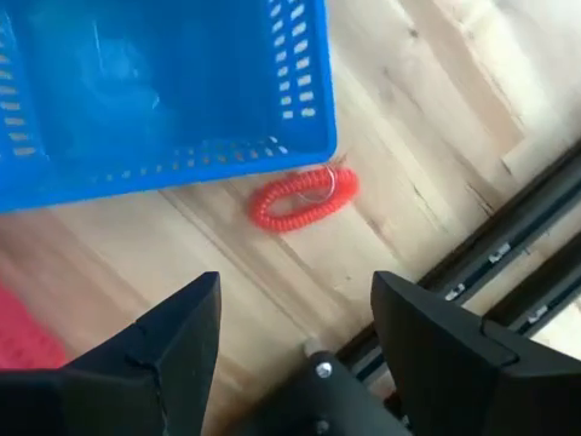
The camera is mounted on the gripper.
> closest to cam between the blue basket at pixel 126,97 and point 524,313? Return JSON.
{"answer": "blue basket at pixel 126,97"}
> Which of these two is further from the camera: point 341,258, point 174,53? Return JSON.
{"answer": "point 341,258"}
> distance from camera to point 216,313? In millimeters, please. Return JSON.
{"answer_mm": 93}
